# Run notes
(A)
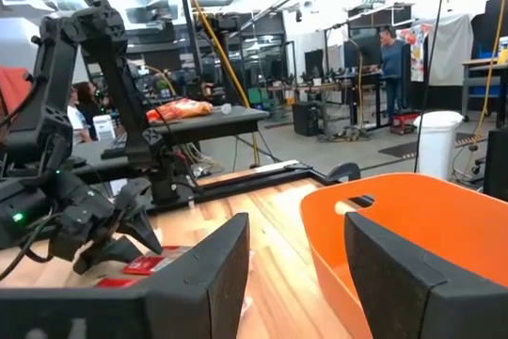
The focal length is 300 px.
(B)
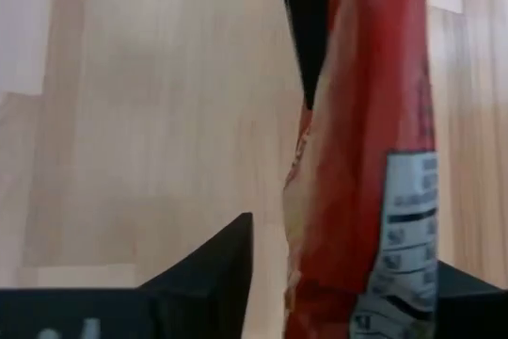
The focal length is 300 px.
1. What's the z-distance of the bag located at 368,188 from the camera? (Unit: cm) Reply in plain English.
The bag located at 368,188 is at a depth of 5.2 cm.
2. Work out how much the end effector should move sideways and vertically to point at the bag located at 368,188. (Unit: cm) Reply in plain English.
The horizontal and vertical correction to target the bag located at 368,188 is 0.6 cm right and 3.5 cm up.
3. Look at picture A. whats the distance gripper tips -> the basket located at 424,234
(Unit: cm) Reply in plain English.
From the fingertips, the distance to the basket located at 424,234 comes to 36.2 cm.
